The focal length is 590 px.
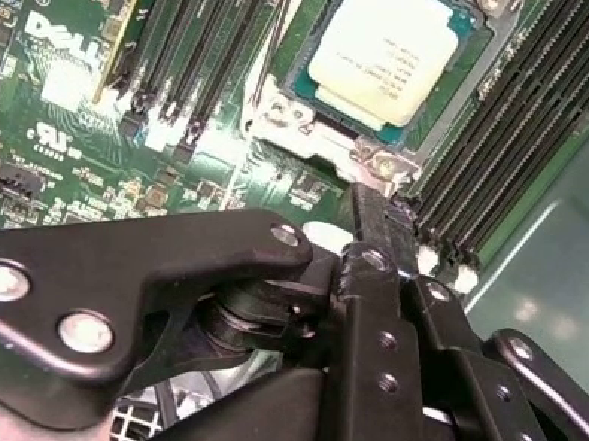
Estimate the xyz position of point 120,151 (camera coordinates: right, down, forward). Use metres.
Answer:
(-0.067, -0.026, 0.234)

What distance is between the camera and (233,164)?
0.236m

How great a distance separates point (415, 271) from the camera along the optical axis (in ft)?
0.441

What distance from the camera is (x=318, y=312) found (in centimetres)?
11.5

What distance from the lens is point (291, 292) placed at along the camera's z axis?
110 mm

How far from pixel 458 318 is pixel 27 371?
85mm

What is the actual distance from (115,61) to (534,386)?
0.531ft

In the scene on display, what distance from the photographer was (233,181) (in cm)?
23.9

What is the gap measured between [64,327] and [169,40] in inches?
6.41

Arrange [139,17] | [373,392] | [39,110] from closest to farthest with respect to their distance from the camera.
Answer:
1. [373,392]
2. [139,17]
3. [39,110]

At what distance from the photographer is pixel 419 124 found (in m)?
0.228

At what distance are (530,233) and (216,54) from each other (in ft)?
0.473

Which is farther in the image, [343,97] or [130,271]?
[343,97]

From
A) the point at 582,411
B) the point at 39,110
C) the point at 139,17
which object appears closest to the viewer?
the point at 582,411

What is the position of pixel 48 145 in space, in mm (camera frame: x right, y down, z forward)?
(-94, -29, 232)

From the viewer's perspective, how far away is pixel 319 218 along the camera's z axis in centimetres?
24.7

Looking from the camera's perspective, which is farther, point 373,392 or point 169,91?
point 169,91

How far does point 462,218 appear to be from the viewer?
0.242m

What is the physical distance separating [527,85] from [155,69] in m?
0.137

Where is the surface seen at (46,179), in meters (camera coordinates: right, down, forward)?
(-0.097, -0.016, 0.239)

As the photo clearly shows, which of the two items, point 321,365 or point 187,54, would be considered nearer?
point 321,365

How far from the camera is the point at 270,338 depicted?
11.1cm
